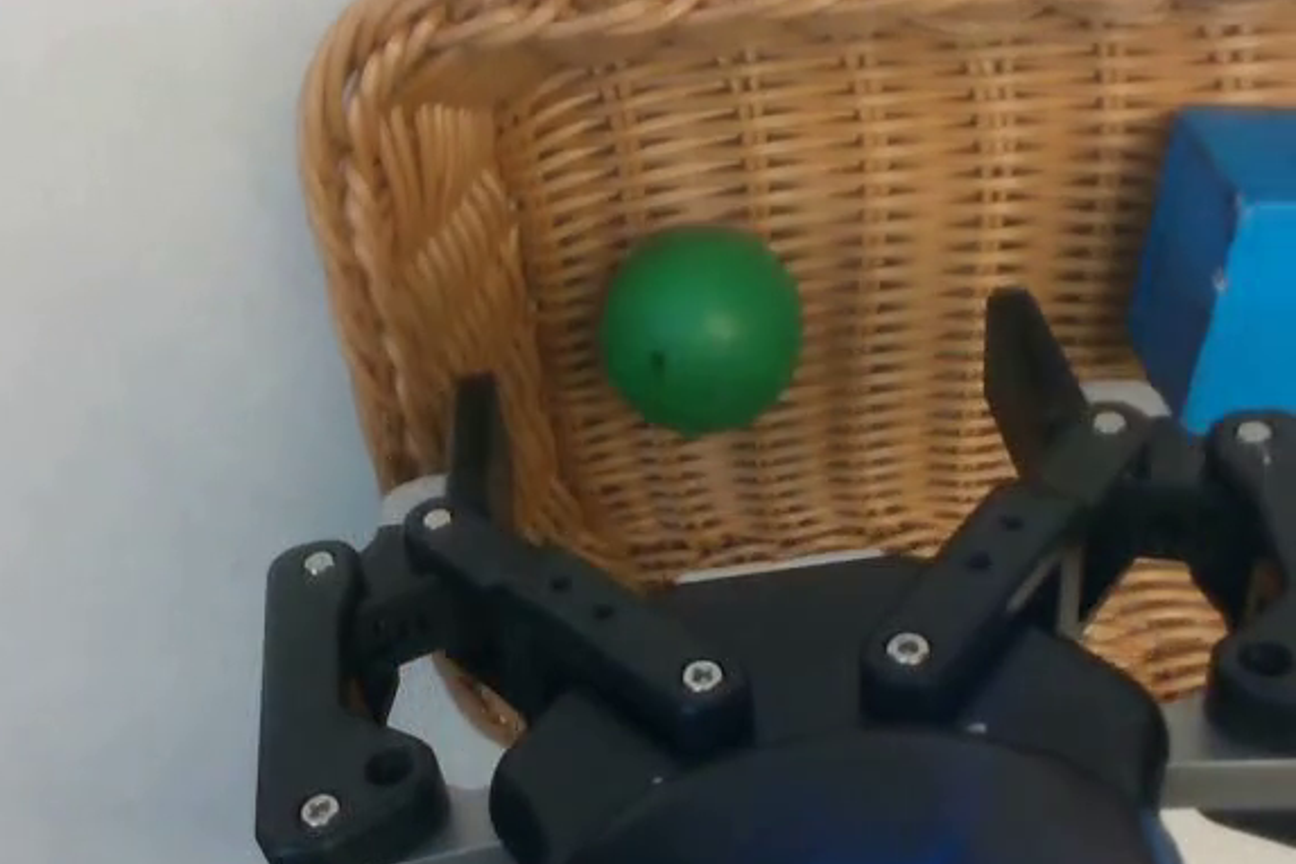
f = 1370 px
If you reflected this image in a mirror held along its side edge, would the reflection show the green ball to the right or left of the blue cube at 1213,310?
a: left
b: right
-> b
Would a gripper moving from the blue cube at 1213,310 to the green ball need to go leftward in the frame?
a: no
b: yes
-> b
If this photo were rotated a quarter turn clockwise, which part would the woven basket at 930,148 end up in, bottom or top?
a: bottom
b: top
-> a
